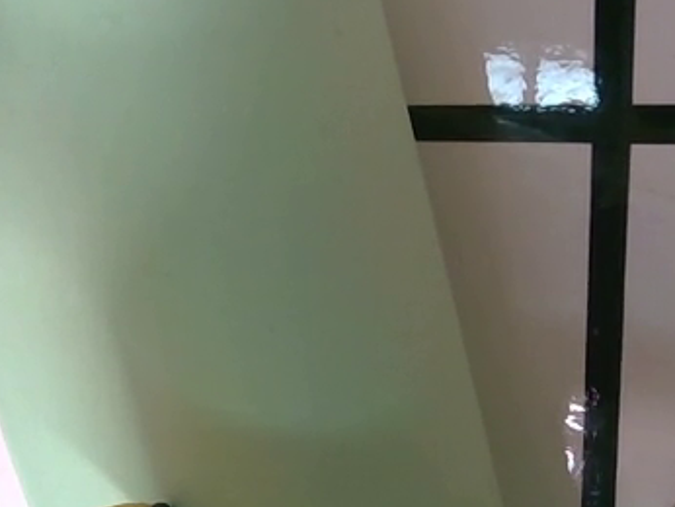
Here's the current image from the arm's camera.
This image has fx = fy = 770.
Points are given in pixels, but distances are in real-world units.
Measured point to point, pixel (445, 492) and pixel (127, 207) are 5.3 cm apart.
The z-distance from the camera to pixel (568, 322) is 8.4 cm.
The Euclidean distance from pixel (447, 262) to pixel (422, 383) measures 1.4 cm.
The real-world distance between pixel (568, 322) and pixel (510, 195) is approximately 1.6 cm.
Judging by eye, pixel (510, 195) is 8.3 cm from the camera.
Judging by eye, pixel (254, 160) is 9.0 cm from the camera.
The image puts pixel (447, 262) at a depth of 8.8 cm.
